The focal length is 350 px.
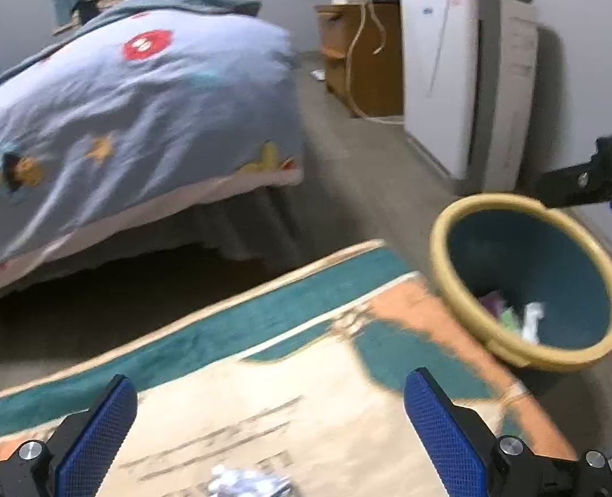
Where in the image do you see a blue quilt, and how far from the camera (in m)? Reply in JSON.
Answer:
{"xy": [76, 136], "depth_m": 0.402}

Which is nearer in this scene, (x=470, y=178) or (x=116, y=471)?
(x=116, y=471)

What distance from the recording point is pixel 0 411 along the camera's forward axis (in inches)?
9.43

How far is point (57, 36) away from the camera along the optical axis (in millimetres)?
1964

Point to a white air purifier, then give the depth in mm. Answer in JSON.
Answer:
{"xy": [468, 79], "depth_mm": 688}

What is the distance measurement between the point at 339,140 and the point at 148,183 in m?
0.909

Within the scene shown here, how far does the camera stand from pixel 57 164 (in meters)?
0.413

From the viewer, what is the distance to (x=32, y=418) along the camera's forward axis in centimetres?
23.8

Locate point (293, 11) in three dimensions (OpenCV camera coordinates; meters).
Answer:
(-0.052, -1.974, 2.372)

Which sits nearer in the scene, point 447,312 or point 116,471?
point 116,471

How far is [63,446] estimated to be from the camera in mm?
58

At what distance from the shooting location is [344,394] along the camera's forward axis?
0.267 m

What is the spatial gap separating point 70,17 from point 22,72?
2.478 metres

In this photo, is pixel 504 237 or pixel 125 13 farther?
pixel 125 13

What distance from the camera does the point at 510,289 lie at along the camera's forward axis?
0.477 metres

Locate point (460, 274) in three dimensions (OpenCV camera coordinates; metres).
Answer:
(0.219, 0.032, 0.452)

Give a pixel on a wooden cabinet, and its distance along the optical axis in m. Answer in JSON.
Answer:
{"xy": [355, 56], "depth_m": 1.191}

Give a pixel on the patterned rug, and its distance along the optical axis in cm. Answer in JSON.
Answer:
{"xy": [327, 449], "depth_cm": 23.2}

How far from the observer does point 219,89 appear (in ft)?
1.232

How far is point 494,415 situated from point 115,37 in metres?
0.677

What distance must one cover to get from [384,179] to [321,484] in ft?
2.882
